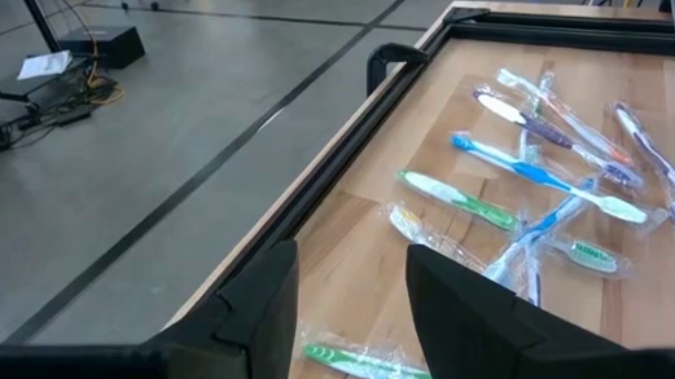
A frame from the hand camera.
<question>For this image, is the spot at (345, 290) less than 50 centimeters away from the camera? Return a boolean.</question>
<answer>true</answer>
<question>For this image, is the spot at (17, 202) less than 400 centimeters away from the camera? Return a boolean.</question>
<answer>true</answer>
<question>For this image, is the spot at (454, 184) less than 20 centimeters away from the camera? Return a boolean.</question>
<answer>false</answer>
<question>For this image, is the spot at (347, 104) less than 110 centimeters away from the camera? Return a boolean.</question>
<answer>false</answer>
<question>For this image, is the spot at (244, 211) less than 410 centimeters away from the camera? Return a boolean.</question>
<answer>true</answer>
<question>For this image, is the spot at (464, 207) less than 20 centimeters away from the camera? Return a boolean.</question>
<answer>false</answer>
